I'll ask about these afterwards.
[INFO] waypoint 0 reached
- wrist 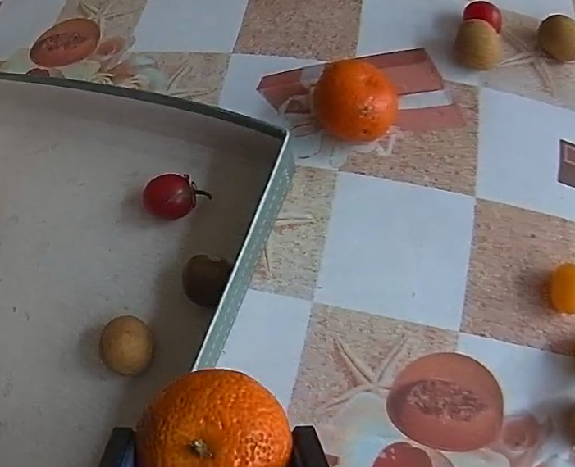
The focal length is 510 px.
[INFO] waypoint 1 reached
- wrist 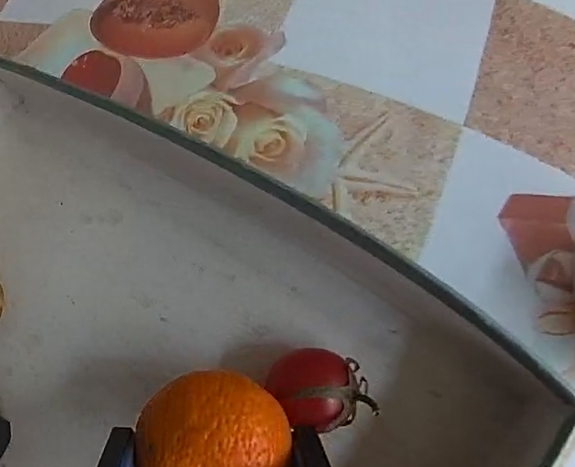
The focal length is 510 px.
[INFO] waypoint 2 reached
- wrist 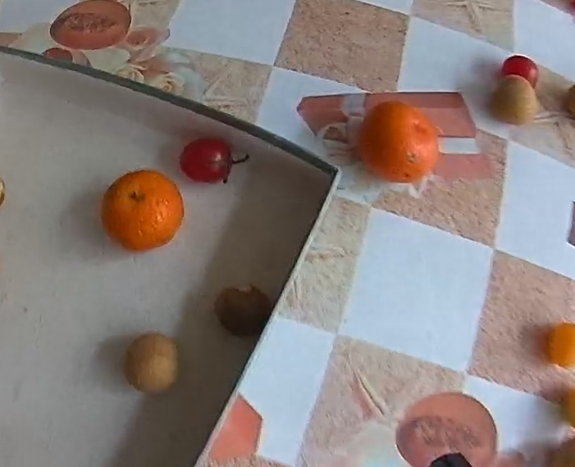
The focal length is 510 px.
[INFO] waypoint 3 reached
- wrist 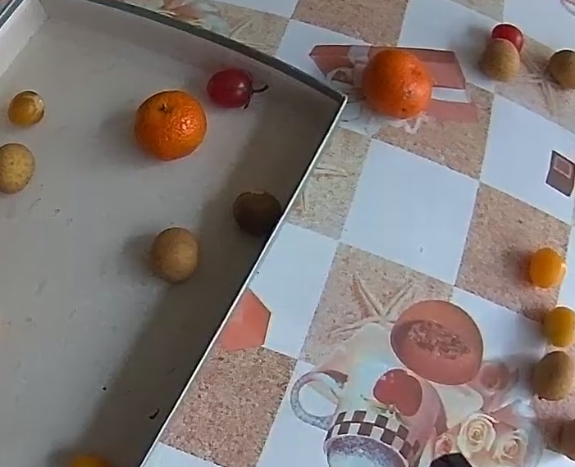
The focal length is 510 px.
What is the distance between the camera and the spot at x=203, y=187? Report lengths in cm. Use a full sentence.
Relative to the camera, the spot at x=203, y=187 sits at a depth of 26.3 cm.
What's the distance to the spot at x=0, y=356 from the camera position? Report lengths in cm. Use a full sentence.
From the look of it, the spot at x=0, y=356 is 23.2 cm from the camera.
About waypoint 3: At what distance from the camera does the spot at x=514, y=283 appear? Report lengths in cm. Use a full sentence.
The spot at x=514, y=283 is at a depth of 26.3 cm.
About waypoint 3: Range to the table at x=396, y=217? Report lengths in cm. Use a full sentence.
The table at x=396, y=217 appears at a camera distance of 26.9 cm.
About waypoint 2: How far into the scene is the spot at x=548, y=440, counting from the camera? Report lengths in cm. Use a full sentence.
The camera sees the spot at x=548, y=440 at a depth of 21.6 cm.
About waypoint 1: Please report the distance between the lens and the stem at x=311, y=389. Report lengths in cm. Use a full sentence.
The stem at x=311, y=389 is at a depth of 12.1 cm.
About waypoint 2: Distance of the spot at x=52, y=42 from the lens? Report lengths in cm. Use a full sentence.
The distance between the lens and the spot at x=52, y=42 is 27.3 cm.
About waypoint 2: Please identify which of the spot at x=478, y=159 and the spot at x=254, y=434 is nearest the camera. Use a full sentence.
The nearer to the camera, of the spot at x=478, y=159 and the spot at x=254, y=434, is the spot at x=254, y=434.
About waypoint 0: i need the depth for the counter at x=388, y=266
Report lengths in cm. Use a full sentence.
The depth of the counter at x=388, y=266 is 22.3 cm.
